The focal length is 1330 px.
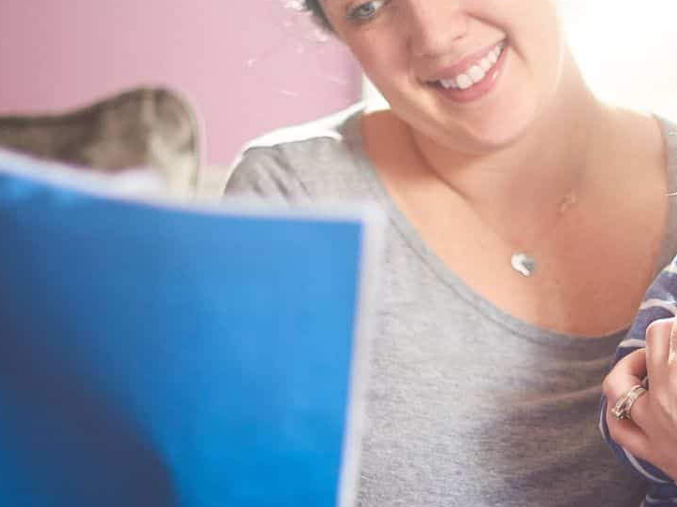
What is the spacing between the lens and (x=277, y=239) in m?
0.53

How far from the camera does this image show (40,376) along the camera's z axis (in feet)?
1.95

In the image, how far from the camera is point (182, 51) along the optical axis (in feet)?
8.14

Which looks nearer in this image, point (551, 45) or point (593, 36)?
point (551, 45)

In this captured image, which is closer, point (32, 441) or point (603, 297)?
point (32, 441)

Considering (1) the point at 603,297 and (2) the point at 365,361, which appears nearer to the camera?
(2) the point at 365,361

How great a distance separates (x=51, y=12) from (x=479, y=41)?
1.53 metres

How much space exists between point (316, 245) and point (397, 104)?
2.00ft

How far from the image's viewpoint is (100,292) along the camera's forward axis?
56 centimetres

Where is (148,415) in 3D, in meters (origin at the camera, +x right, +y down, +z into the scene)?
(-0.08, 0.07, 0.57)

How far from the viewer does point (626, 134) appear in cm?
125

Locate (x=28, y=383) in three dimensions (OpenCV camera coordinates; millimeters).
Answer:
(-137, 58, 600)

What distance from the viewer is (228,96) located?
250 cm

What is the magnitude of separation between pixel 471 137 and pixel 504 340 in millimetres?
173

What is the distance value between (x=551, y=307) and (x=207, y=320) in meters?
0.63

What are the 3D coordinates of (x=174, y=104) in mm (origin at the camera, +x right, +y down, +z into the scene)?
(-207, -189, 1725)

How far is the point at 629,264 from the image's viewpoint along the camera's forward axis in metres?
1.15

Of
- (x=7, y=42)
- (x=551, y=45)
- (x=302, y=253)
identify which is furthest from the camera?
(x=7, y=42)

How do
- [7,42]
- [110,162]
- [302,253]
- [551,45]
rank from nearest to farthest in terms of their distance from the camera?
[302,253], [551,45], [110,162], [7,42]

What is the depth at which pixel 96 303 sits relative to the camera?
1.86 feet

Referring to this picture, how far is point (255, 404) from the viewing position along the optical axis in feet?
1.84
